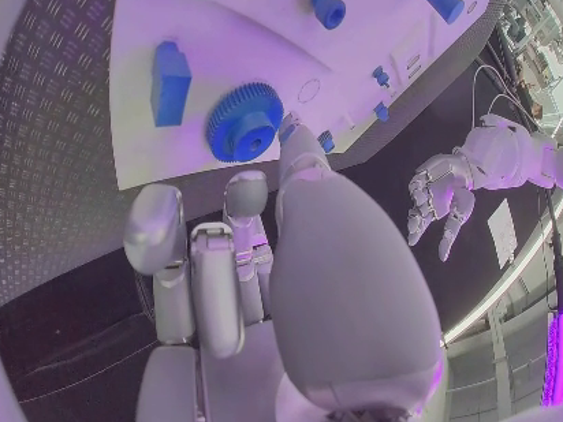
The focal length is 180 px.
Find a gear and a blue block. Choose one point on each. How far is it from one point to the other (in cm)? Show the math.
Gear: pixel (243, 123), depth ≈ 11.3 cm
Blue block: pixel (170, 82), depth ≈ 5.2 cm
Difference in the image plane ≈ 1.4 cm
Depth difference = 11.3 − 5.2 = 6.1 cm
Distance = √(difference in the image plane² + depth difference²) = √(1.4² + 6.1²) = 6.3 cm
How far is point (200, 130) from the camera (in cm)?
11.4
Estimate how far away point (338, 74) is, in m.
0.154
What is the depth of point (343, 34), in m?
0.100
